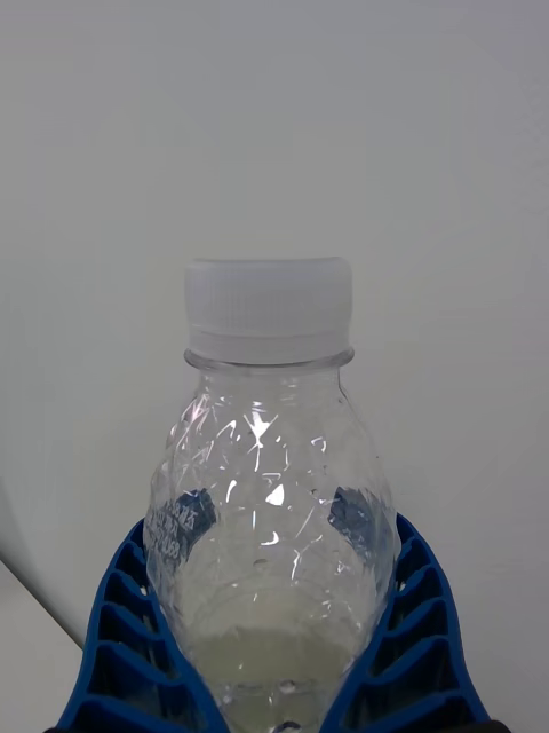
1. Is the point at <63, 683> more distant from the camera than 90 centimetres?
No.
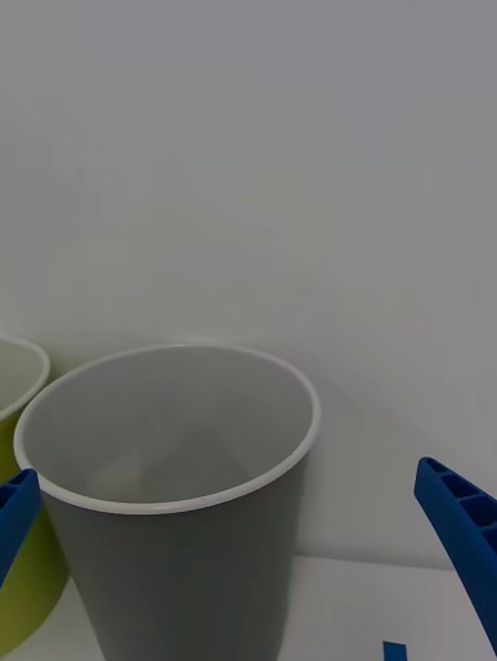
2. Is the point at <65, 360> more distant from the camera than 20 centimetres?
Yes.
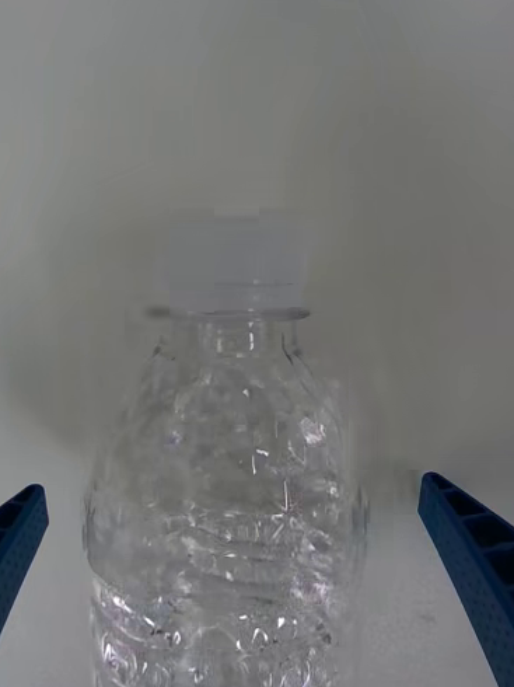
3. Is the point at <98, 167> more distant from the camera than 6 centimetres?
Yes.
